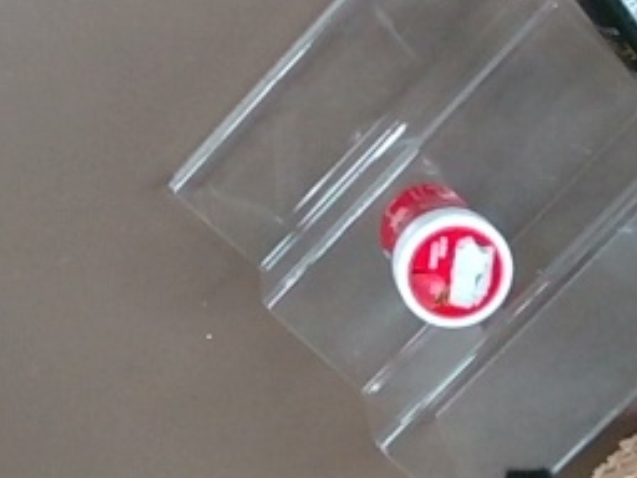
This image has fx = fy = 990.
In this photo, does the spot at pixel (600, 120) lie less than 0.38m from the point the shot was taken from? Write 1 for yes and 0 for no. 0
Along the viewing direction, how far away is the spot at pixel (404, 103)? No need to be exact. 0.60m
So how far away from us is the spot at pixel (51, 31) in this picture? No need to be exact. 0.59m
I want to know how far the spot at pixel (51, 31) is from the spot at pixel (3, 265). No need to be exact. 0.15m
